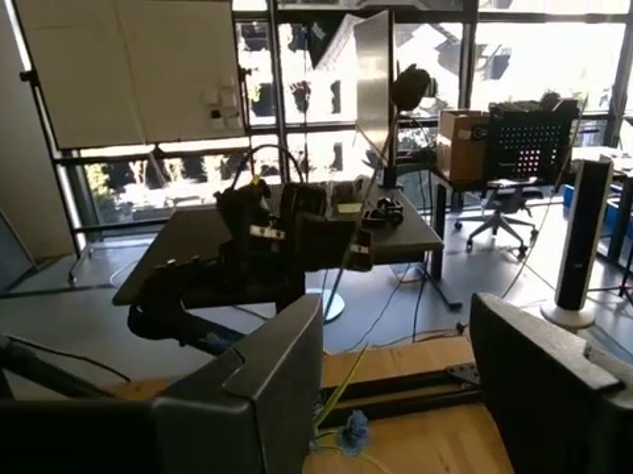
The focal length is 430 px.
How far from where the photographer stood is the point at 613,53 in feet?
11.445

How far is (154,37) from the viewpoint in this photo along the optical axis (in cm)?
282.4

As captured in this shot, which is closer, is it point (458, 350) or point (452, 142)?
point (458, 350)

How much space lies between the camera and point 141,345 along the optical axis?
2.331m

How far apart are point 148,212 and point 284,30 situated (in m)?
1.707

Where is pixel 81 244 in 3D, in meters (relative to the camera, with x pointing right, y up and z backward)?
(-1.755, -0.054, -3.403)

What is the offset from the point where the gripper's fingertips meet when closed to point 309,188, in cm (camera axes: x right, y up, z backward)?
(-3.0, 8.0, -44.4)

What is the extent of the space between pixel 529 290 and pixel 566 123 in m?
1.087

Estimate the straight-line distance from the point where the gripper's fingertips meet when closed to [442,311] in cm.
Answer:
258.3

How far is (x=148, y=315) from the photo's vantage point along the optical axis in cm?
72.6

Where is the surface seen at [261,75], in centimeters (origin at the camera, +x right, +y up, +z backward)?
(-40.3, 121.8, -327.4)

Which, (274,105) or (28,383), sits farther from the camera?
(274,105)

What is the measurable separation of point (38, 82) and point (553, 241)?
148.54 inches

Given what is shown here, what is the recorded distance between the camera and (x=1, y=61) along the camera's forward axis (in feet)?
9.320

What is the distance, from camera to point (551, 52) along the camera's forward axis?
11.223ft

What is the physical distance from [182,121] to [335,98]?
1.167m

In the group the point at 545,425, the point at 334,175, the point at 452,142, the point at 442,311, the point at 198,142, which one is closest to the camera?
the point at 545,425

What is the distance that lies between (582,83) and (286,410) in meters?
4.447

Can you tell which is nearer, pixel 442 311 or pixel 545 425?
pixel 545 425

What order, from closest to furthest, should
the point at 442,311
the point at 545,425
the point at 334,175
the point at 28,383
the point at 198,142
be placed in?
1. the point at 545,425
2. the point at 28,383
3. the point at 442,311
4. the point at 198,142
5. the point at 334,175

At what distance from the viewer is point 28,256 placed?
131.43 inches

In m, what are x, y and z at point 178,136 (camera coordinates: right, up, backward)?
(-0.939, 0.697, -3.060)

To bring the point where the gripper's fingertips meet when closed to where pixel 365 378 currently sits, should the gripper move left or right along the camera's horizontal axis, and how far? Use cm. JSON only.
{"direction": "right", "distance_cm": 7.2}

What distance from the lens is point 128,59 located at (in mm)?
2842

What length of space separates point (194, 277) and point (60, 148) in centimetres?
282.8

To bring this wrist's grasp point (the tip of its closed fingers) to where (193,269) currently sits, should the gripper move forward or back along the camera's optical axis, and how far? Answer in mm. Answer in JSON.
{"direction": "forward", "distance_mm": 572}

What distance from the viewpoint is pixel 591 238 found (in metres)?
2.167
